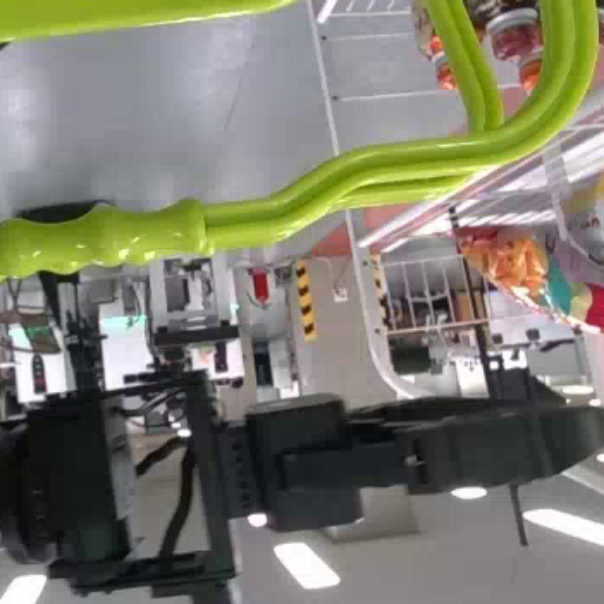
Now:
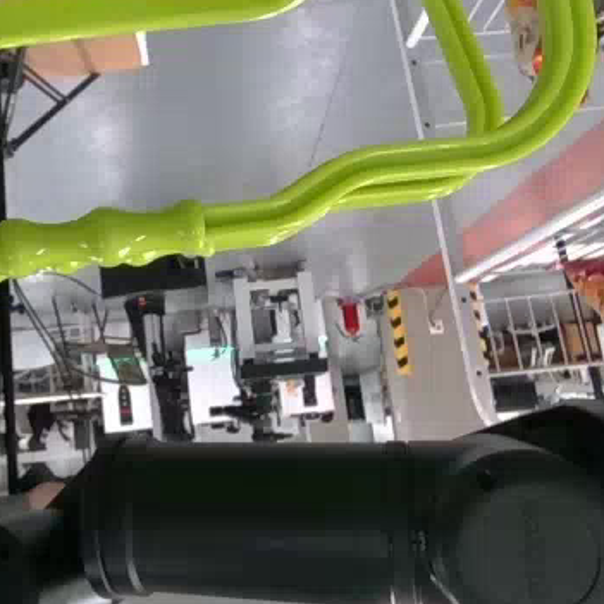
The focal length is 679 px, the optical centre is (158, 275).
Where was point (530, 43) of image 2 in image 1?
[428, 25]
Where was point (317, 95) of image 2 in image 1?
[231, 67]
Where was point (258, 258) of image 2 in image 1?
hidden
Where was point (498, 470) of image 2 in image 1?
moved
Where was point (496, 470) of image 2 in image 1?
moved
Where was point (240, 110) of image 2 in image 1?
[155, 79]
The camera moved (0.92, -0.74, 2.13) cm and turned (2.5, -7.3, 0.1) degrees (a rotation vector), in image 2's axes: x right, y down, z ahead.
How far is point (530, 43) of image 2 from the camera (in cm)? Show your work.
Match in image 1: (428, 25)
Lens distortion: small
Without the rotation = (428, 25) rotated by (-2.5, 7.3, -0.1) degrees = (528, 43)
Parallax in x = 528 - 530 = -2 px, too small to triangulate
Depth: about 63.8 cm
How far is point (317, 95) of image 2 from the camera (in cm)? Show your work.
Match in image 1: (231, 67)
Lens distortion: small
Without the rotation = (231, 67) rotated by (-2.5, 7.3, -0.1) degrees = (318, 95)
Parallax in x = 318 - 317 = 1 px, too small to triangulate
Depth: about 234.9 cm
